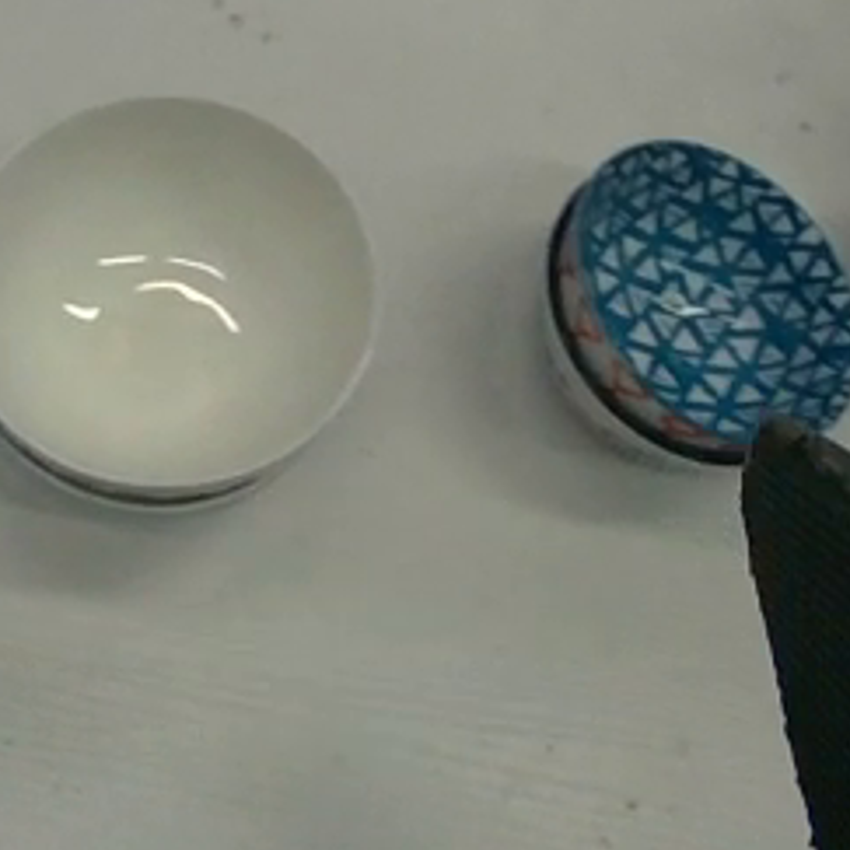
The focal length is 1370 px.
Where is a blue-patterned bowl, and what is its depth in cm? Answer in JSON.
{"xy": [704, 302], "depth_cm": 51.3}
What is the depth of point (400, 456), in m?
0.476
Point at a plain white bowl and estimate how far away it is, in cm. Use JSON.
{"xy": [162, 267], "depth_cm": 41.7}
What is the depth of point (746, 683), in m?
0.480
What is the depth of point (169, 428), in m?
0.415
